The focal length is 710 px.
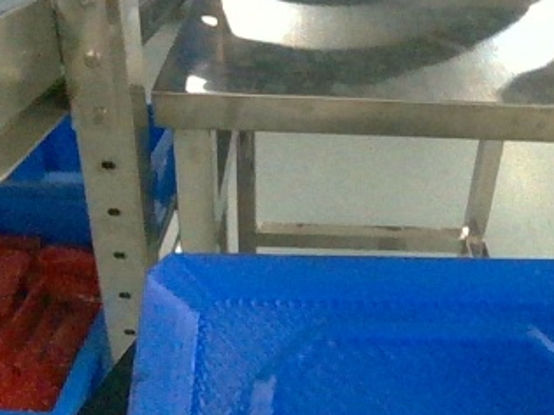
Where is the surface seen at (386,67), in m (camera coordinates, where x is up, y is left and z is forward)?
(0.145, -0.113, 0.721)

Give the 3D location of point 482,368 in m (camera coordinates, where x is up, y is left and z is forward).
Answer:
(-0.015, -0.019, 0.064)

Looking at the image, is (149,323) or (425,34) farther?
(425,34)

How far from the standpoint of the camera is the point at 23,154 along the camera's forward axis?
1.607 feet

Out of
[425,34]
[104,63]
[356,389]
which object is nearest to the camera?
[356,389]

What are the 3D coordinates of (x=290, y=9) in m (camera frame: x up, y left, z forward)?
(0.246, -0.017, 0.866)

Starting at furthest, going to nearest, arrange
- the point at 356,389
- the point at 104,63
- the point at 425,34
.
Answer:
the point at 425,34 > the point at 104,63 > the point at 356,389

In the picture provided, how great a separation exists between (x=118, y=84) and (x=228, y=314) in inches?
20.82

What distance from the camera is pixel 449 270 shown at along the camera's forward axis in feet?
0.22

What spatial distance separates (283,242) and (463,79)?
83.7 centimetres

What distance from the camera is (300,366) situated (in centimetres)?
6.4

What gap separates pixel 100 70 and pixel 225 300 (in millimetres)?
524

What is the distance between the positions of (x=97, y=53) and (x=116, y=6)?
42 mm

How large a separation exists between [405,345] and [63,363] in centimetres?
89.5

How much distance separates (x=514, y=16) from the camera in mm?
864

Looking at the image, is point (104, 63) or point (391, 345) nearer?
point (391, 345)

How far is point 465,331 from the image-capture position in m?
0.07

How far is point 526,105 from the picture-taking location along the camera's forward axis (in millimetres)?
650

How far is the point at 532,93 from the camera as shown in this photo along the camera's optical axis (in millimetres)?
672

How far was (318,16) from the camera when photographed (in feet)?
2.77

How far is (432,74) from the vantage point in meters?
0.71

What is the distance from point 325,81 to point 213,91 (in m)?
0.11
